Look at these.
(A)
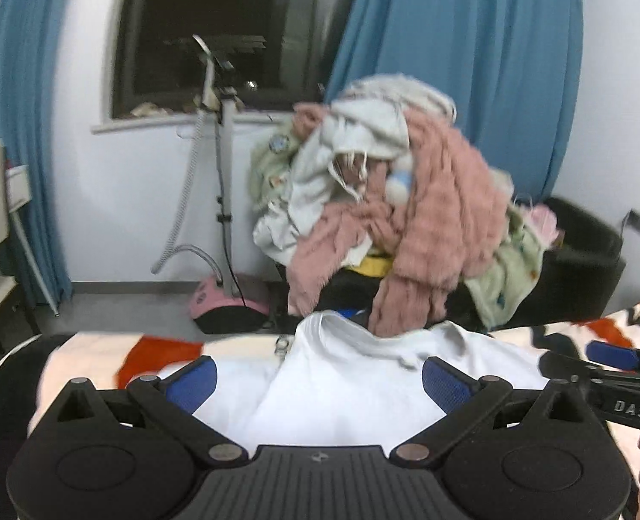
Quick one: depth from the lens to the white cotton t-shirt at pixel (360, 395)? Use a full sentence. In camera coordinates, the white cotton t-shirt at pixel (360, 395) has a depth of 287 millimetres.
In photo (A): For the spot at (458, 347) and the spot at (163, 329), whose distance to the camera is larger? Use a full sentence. As for the spot at (458, 347) and the spot at (163, 329), the farther away is the spot at (163, 329).
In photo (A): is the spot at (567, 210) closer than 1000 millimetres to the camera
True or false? False
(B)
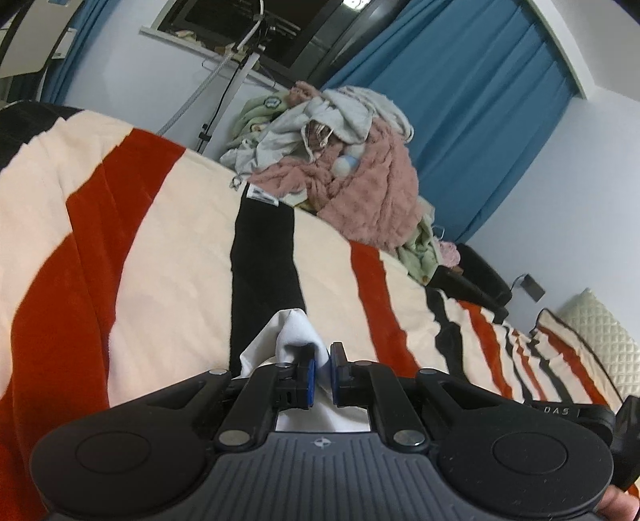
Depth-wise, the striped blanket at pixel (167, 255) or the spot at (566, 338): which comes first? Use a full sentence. Between the striped blanket at pixel (167, 255) and the spot at (566, 338), the lens is nearest to the striped blanket at pixel (167, 255).
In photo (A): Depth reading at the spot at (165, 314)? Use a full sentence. The image puts the spot at (165, 314) at a depth of 1300 millimetres.
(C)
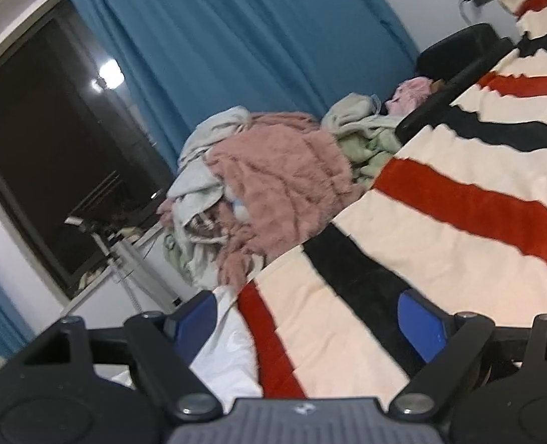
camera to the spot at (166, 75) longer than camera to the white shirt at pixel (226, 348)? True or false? True
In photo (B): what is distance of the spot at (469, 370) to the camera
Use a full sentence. Along the camera's viewing axis, the spot at (469, 370) is 516 millimetres out.
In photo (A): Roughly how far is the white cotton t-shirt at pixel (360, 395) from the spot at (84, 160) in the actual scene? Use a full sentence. The vector from the white cotton t-shirt at pixel (360, 395) to the spot at (84, 160) has a length of 1530 millimetres.
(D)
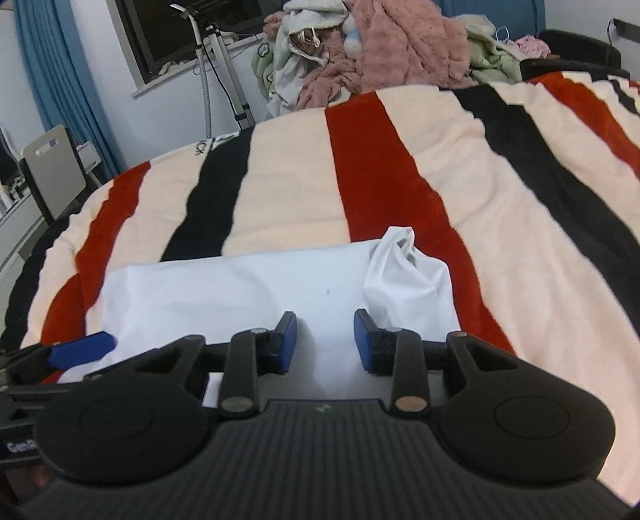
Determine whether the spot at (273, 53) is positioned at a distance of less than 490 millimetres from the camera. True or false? False
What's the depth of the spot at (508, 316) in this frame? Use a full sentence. The image puts the spot at (508, 316) at a depth of 164 millimetres.
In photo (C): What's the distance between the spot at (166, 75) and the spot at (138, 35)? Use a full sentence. The spot at (138, 35) lies at a distance from the spot at (166, 75) of about 272 millimetres.
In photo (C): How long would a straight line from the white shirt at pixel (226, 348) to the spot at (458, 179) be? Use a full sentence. Between the white shirt at pixel (226, 348) and the spot at (458, 179), the distance is 481 millimetres.
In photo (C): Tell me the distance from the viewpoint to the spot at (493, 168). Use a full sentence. The distance from the camera to the spot at (493, 168) is 514 millimetres.
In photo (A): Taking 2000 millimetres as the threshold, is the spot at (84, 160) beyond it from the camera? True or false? False
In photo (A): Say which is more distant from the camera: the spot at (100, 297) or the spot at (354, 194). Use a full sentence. Of the spot at (100, 297) and the spot at (354, 194), the camera is farther from the spot at (100, 297).
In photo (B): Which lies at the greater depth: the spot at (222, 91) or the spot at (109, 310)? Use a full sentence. Of the spot at (222, 91) and the spot at (109, 310), the one with the larger depth is the spot at (222, 91).
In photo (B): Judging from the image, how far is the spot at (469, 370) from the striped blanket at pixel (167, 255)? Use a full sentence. The distance separating the spot at (469, 370) and the striped blanket at pixel (167, 255) is roughly 546 millimetres.
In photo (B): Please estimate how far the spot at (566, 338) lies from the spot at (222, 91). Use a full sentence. In the real scene, the spot at (566, 338) and the spot at (222, 91) are separated by 1918 millimetres, point to point.
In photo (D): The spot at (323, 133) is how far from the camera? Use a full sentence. The camera is separated from the spot at (323, 133) by 396 millimetres.
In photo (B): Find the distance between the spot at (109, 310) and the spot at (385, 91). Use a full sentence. A straight line from the spot at (109, 310) to the spot at (385, 91) would be 1599 millimetres long.
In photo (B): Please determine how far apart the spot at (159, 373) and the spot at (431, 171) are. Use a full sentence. The 3D distance between the spot at (159, 373) and the spot at (431, 171) comes to 1823 millimetres.
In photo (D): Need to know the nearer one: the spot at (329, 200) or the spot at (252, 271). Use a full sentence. Of the spot at (329, 200) and the spot at (252, 271), the lower depth value goes to the spot at (252, 271).
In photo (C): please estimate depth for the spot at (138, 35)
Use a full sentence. The spot at (138, 35) sits 1600 millimetres from the camera.
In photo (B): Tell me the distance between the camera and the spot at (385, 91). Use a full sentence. The depth of the spot at (385, 91) is 1322 millimetres.
